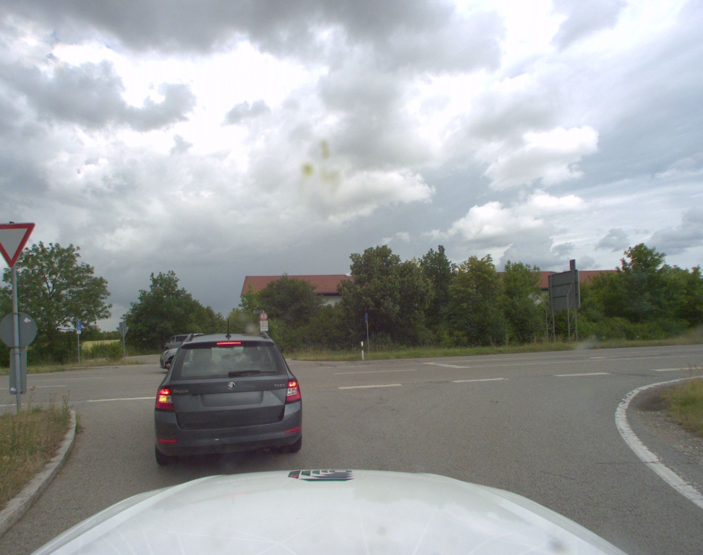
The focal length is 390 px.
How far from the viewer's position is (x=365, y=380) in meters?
11.0

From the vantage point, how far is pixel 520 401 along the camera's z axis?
7403 mm

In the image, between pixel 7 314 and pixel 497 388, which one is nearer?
pixel 497 388

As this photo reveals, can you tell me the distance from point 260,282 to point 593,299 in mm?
37516

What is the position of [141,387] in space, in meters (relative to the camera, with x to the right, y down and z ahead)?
(-6.10, 3.15, 10.54)

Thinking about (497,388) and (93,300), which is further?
(93,300)

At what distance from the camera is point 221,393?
3.68m

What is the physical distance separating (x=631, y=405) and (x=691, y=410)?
35.1 inches

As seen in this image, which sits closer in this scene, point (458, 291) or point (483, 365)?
point (483, 365)

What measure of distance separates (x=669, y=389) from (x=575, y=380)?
6.41 feet

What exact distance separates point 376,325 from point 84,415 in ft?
85.3

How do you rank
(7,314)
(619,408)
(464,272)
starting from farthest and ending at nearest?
(464,272) → (7,314) → (619,408)

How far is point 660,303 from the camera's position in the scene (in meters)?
35.6

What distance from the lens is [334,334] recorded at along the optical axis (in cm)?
3108

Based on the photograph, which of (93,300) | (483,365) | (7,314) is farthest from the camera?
(93,300)

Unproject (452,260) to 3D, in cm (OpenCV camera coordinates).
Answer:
(942, -145, 3874)

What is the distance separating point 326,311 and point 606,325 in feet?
75.6

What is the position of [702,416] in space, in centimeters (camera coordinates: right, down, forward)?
(487, 194, 576)

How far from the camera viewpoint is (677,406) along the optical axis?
21.9 ft

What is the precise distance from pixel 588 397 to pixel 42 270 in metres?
30.6

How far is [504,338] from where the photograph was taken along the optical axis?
3068 cm

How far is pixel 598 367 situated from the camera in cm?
1283

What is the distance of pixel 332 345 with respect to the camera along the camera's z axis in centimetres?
3176
